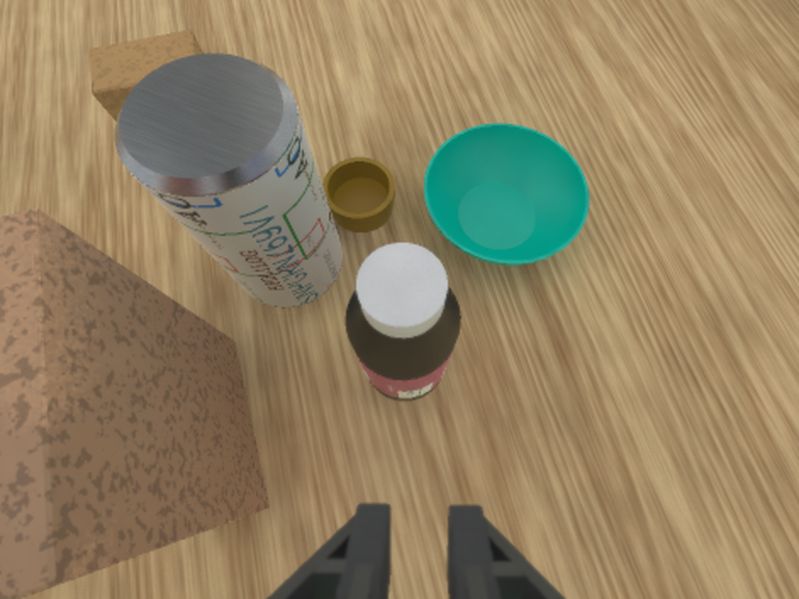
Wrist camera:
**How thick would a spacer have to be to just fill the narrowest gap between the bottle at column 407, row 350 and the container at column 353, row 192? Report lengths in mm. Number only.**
65

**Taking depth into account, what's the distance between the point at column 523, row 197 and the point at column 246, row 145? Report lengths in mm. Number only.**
190

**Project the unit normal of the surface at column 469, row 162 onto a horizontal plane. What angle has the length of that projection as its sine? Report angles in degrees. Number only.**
48

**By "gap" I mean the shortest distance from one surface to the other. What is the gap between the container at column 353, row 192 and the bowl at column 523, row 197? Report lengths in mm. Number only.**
21

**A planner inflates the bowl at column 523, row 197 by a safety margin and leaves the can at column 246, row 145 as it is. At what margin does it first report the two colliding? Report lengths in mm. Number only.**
55

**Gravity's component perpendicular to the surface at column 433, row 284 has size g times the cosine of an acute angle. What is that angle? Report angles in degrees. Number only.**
0

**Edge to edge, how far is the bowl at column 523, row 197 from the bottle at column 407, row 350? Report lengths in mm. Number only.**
42

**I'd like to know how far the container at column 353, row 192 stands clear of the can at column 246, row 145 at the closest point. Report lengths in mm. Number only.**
5

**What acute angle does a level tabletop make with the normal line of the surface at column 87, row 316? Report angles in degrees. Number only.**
0

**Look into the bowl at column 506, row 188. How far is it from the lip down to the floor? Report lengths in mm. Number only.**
29

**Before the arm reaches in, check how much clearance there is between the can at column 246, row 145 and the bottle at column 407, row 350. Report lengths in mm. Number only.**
41

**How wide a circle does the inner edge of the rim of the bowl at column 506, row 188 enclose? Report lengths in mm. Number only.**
96

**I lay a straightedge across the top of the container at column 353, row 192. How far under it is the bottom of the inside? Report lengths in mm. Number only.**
15

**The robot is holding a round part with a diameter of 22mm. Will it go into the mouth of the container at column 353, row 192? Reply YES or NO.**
YES

